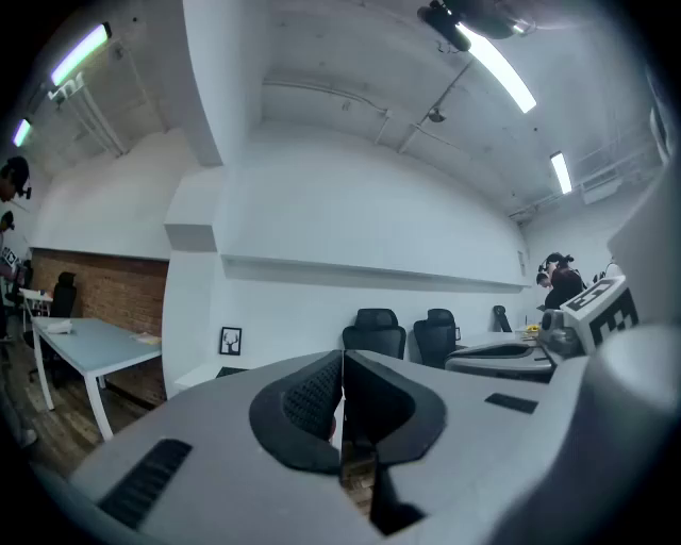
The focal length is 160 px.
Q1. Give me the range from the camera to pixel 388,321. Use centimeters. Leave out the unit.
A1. 123.0

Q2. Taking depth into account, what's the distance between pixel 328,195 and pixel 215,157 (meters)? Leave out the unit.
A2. 0.930

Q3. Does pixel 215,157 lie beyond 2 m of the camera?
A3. no

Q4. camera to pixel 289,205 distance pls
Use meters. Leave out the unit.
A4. 1.168

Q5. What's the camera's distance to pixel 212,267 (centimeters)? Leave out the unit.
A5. 92.1

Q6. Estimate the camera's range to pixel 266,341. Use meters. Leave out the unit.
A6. 1.086

